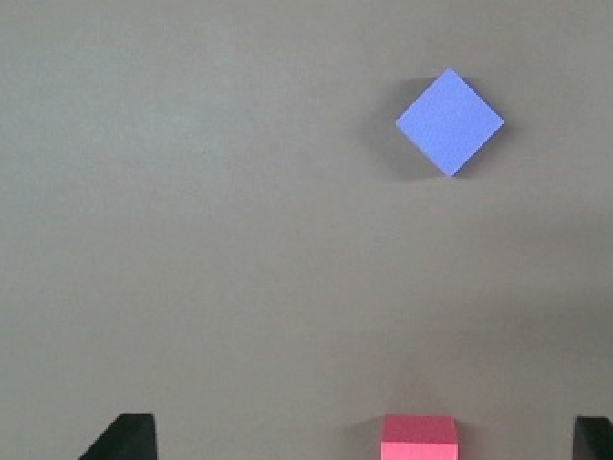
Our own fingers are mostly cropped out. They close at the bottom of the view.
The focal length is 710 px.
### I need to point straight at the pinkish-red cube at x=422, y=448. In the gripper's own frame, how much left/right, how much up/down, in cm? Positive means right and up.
(2.0, -17.4)

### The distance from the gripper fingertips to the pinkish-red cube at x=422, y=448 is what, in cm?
41.5

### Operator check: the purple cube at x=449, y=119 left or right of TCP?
right

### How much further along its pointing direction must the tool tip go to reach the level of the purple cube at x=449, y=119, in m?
0.390

